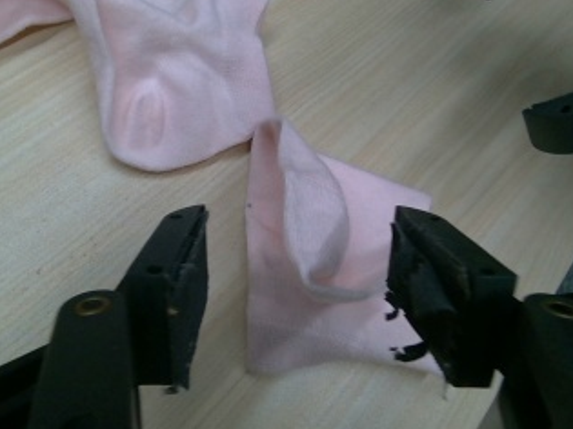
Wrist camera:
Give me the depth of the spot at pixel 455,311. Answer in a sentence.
In this image, the depth of the spot at pixel 455,311 is roughly 7.6 centimetres.

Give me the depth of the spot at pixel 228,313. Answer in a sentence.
In this image, the depth of the spot at pixel 228,313 is roughly 14.2 centimetres.

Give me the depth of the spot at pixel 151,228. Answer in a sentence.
In this image, the depth of the spot at pixel 151,228 is roughly 14.4 centimetres.

